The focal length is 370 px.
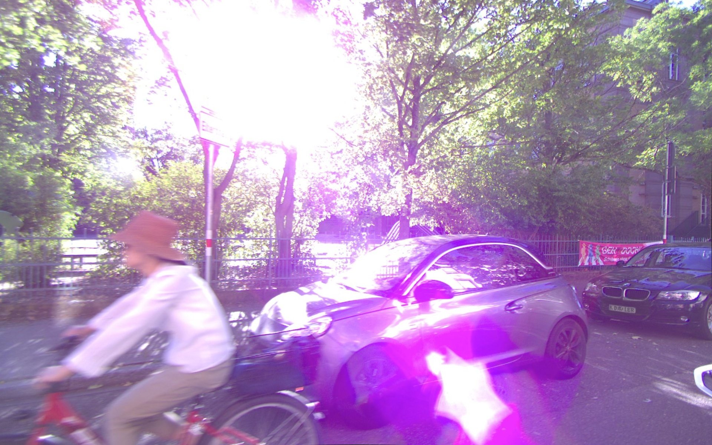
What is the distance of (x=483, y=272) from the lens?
4682 mm

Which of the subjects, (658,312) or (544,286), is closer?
(544,286)

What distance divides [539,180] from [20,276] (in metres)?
10.7

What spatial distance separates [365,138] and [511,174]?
4.06 m

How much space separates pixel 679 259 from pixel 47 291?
1141cm

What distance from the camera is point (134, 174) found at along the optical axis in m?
8.54

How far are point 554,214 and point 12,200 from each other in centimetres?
1353

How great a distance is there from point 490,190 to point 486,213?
0.67 metres

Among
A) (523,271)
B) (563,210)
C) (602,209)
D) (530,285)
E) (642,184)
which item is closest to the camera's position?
(530,285)

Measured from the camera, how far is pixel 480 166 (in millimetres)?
9994

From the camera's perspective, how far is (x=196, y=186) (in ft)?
28.4

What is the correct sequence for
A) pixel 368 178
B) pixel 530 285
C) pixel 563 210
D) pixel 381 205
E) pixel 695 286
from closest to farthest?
pixel 530 285
pixel 695 286
pixel 368 178
pixel 381 205
pixel 563 210

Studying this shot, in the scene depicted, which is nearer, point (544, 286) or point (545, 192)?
point (544, 286)

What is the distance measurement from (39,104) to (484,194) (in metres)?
16.0

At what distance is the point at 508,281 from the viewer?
361 cm

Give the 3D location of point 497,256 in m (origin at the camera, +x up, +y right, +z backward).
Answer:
(-0.31, 1.45, -3.82)

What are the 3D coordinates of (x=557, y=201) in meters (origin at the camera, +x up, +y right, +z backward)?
(0.64, 5.70, -10.50)

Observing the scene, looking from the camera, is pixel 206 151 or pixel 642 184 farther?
pixel 642 184

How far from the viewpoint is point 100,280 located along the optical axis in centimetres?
692

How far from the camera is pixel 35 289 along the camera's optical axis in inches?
228

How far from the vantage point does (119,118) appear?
47.8 ft

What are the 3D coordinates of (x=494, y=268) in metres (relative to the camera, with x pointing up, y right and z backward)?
(-0.53, 1.75, -4.70)

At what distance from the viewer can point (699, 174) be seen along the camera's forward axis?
58.4 feet
